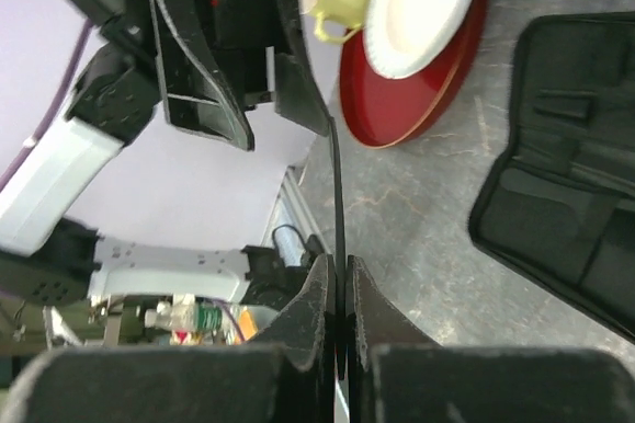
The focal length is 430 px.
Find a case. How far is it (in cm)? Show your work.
Location: (588, 205)
Endpoints: (585, 14), (585, 312)
Apparent size = 312 - 14 = 298 px
Physical size ~ 22.0 cm
Distance from the camera = focal length * physical size / apparent size = 430 * 22.0 / 298 = 31.7 cm
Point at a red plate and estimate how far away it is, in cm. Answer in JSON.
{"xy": [388, 112], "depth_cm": 59.5}
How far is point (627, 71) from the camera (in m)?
0.293
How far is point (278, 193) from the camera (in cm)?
96.5
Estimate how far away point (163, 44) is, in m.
0.276
